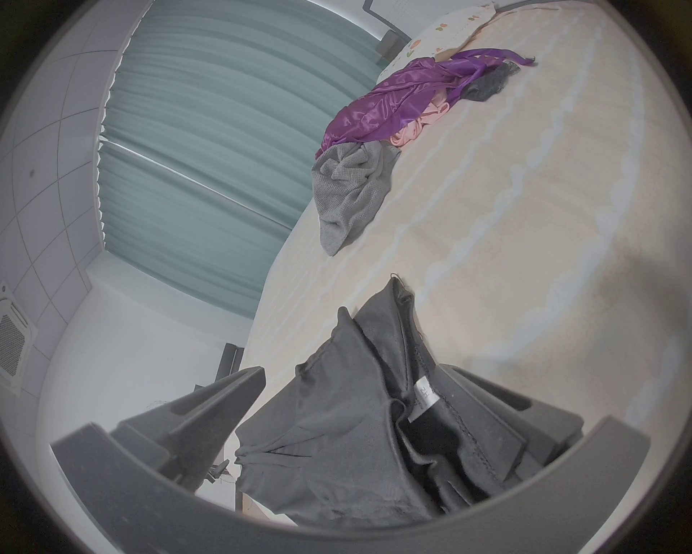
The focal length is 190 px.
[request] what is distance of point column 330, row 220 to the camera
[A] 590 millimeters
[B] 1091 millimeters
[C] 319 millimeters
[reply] [C] 319 millimeters
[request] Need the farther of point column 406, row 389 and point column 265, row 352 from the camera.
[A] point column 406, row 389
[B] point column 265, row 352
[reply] [B] point column 265, row 352
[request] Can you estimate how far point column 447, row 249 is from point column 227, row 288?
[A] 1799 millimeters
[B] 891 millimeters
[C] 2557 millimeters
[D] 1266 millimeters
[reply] [C] 2557 millimeters
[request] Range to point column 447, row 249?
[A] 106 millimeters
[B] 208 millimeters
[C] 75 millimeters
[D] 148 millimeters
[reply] [D] 148 millimeters
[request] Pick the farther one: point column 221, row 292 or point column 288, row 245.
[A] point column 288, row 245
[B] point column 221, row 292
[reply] [B] point column 221, row 292
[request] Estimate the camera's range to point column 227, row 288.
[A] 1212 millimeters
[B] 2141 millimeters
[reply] [B] 2141 millimeters
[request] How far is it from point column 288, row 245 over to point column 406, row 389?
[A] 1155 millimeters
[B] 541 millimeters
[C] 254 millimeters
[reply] [A] 1155 millimeters
